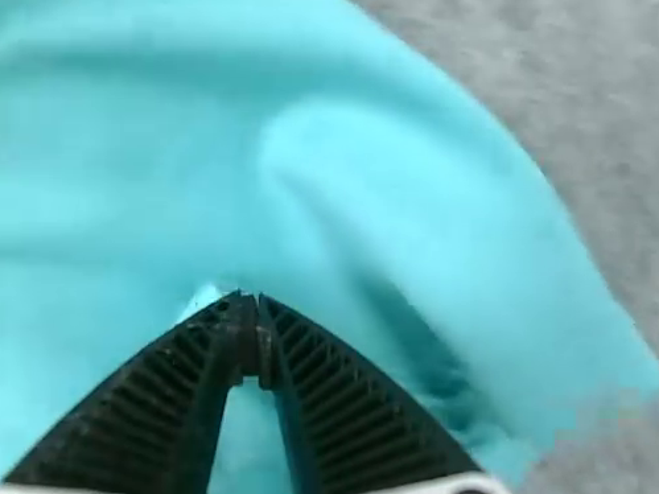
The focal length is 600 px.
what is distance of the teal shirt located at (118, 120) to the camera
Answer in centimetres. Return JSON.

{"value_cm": 13.7}

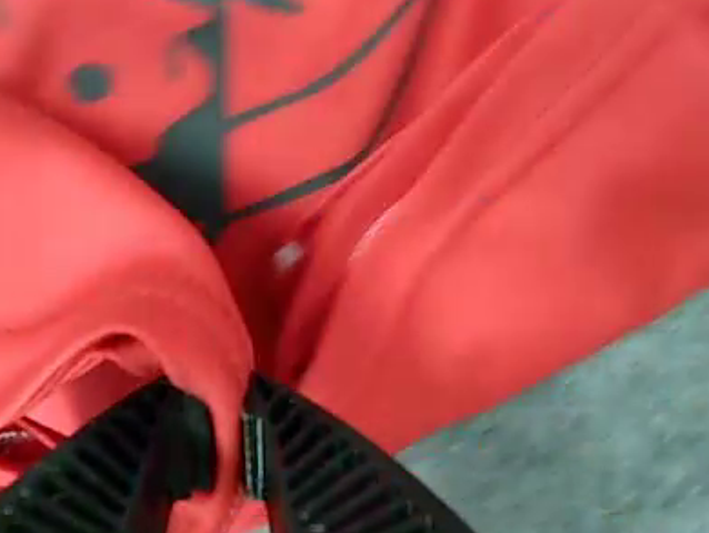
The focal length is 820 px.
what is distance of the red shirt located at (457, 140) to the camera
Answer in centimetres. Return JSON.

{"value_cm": 18.3}

